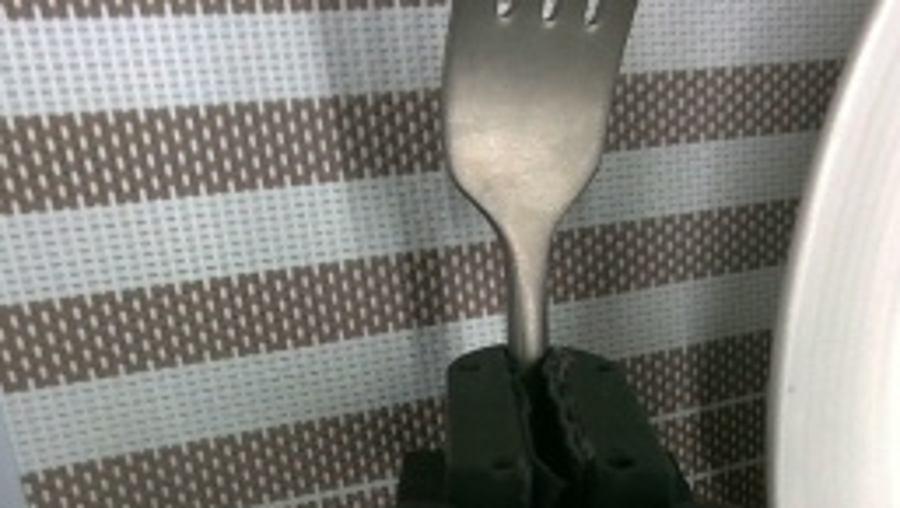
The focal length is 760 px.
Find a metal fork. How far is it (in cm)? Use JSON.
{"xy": [537, 110], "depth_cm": 8.4}
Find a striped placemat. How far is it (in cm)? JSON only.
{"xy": [211, 296], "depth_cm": 10.5}
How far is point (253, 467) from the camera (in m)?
0.11
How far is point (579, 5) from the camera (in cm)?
8.2
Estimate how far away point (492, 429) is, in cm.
8.1
